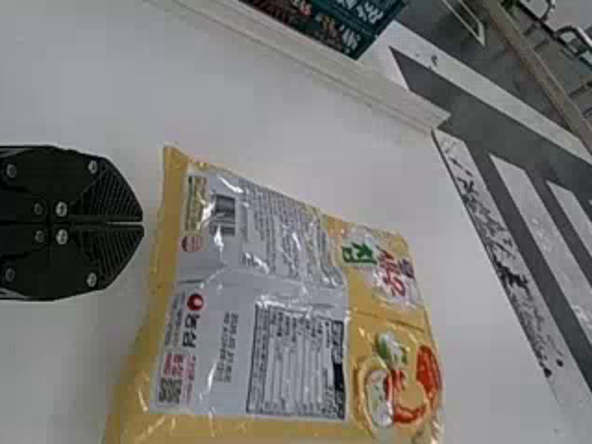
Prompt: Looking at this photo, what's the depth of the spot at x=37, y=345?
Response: Looks like 7.9 inches.

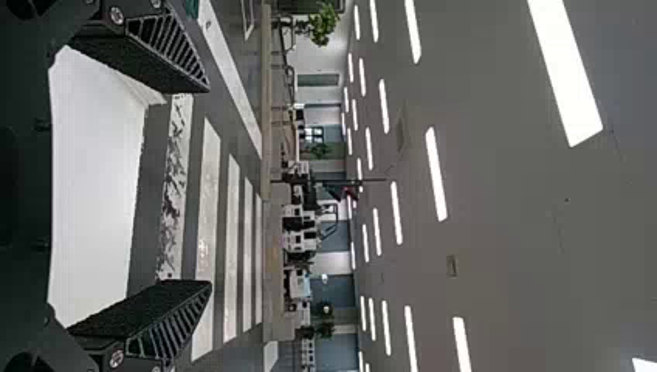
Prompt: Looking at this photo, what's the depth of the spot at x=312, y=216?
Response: Looks like 408.8 inches.

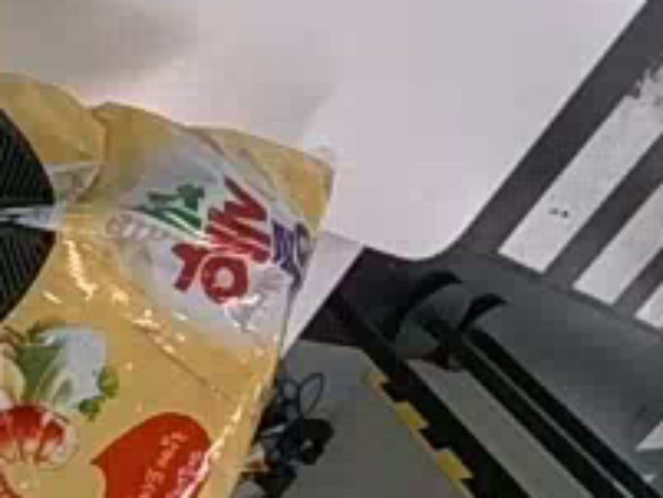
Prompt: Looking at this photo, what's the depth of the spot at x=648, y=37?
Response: Looks like 81.5 inches.

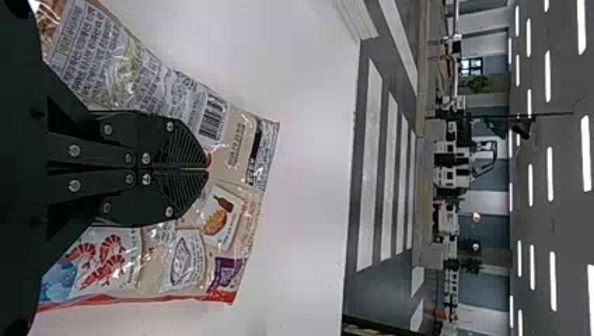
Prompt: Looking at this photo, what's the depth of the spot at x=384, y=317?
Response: Looks like 159.8 inches.

